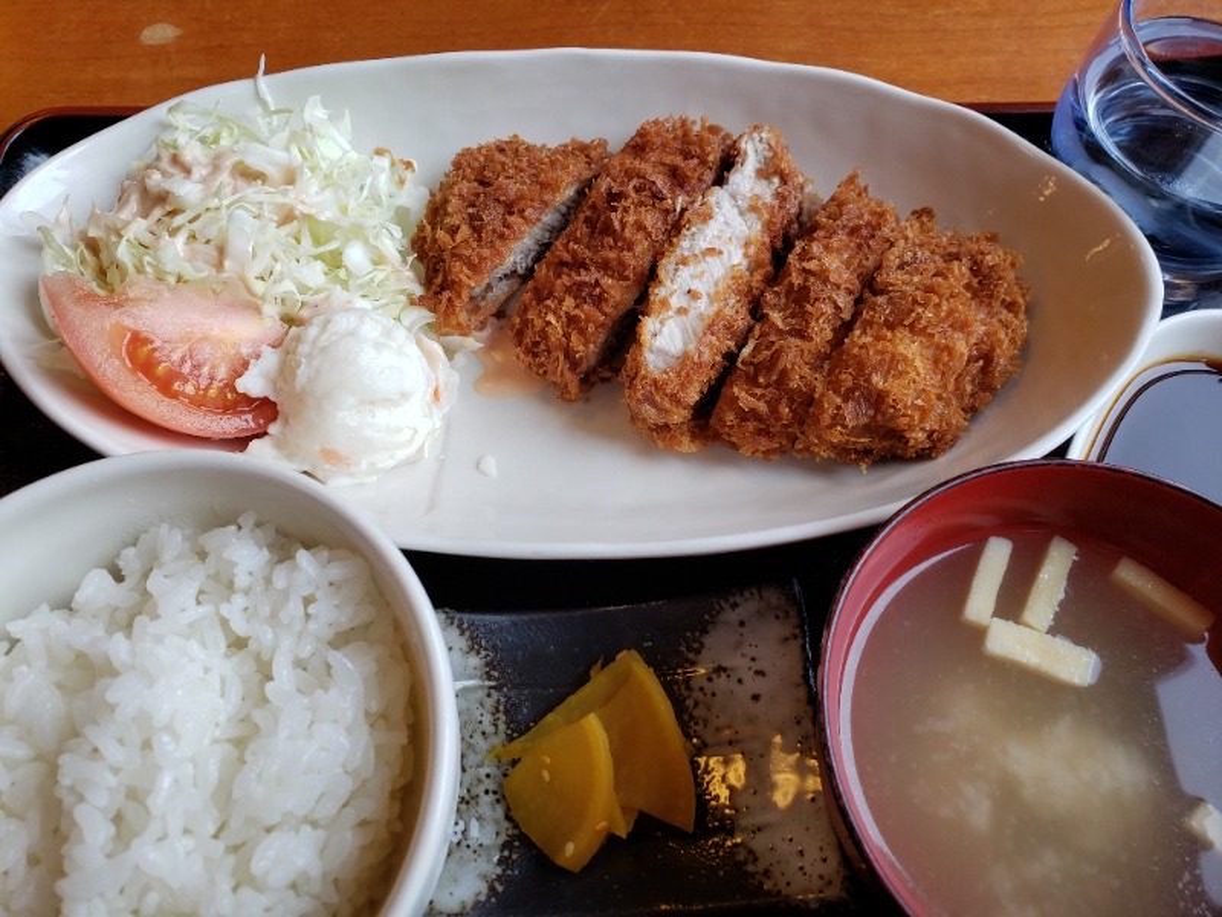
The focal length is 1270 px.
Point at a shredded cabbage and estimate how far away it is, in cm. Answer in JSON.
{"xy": [260, 214], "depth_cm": 36.2}
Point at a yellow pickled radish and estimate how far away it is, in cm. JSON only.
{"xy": [648, 748], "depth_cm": 28.5}
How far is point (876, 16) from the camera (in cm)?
41.4
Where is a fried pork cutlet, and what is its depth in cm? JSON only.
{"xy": [709, 291], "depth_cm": 34.4}
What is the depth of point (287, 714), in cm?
25.7
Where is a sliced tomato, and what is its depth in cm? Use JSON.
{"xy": [167, 350], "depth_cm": 33.4}
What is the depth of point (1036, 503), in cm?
27.6
